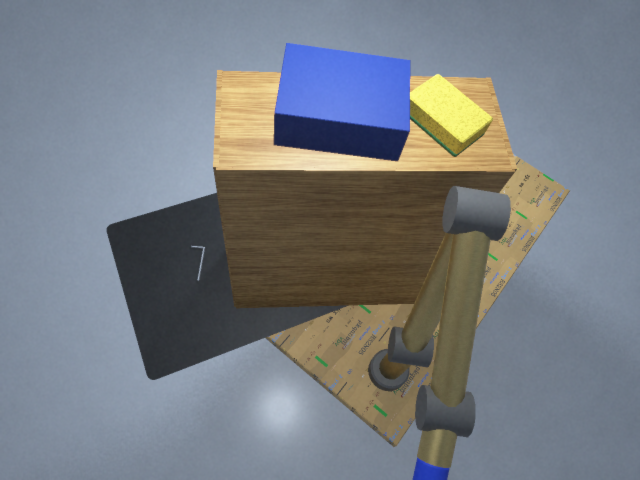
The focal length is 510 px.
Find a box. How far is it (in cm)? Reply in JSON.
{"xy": [343, 102], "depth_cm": 62.8}
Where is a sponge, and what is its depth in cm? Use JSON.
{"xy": [447, 115], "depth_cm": 67.4}
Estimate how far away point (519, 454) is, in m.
1.702
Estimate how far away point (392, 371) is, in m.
0.970
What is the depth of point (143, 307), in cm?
107.6
